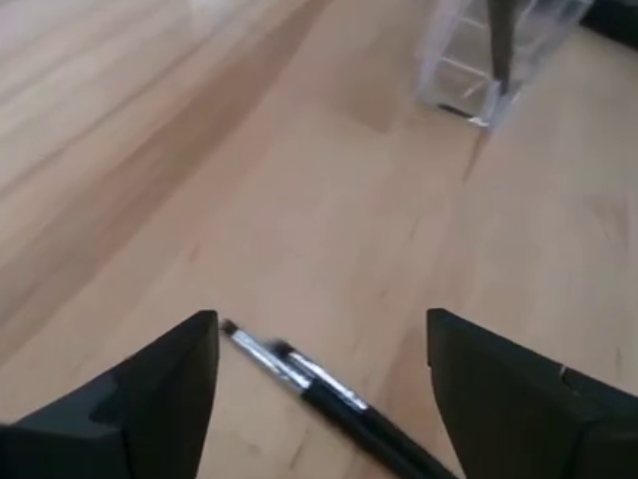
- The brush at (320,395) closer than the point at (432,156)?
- Yes.
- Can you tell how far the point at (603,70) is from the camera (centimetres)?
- Roughly 39.0 centimetres from the viewpoint.
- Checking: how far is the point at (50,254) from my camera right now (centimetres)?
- The depth is 16.3 centimetres.
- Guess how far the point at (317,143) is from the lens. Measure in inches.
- The camera is 9.5 inches from the point at (317,143).
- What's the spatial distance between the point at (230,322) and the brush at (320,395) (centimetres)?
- Roughly 4.0 centimetres.
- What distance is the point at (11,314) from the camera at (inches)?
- Roughly 5.8 inches.
